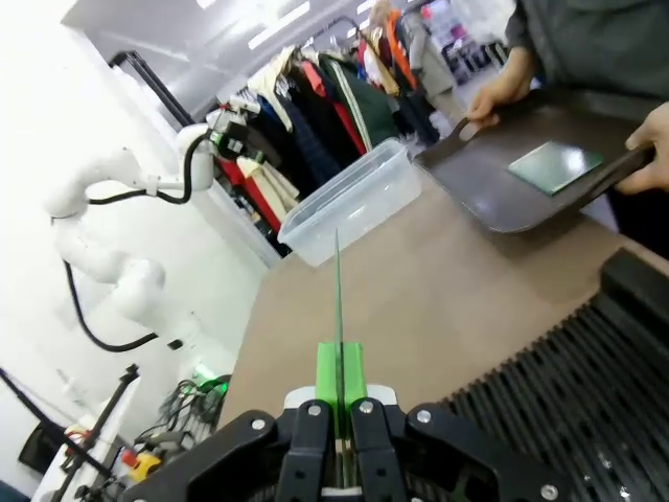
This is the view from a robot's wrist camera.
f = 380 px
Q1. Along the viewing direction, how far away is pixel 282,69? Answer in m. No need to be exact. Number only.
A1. 1.80

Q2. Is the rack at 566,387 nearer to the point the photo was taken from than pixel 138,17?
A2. Yes.

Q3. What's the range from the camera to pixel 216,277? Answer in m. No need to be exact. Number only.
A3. 2.05

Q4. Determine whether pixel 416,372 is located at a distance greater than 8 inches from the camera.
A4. Yes.

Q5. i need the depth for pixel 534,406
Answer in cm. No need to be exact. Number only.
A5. 23

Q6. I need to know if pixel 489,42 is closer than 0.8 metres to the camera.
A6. No.

